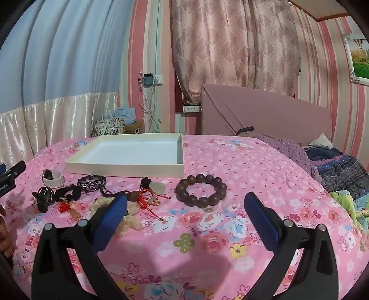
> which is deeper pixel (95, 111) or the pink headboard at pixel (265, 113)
the pink headboard at pixel (265, 113)
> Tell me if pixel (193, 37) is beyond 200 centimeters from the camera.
nope
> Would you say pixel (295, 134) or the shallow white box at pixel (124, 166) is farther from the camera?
pixel (295, 134)
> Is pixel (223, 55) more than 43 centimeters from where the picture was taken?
yep
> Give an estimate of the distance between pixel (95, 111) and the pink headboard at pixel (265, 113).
approximately 140.2 centimeters
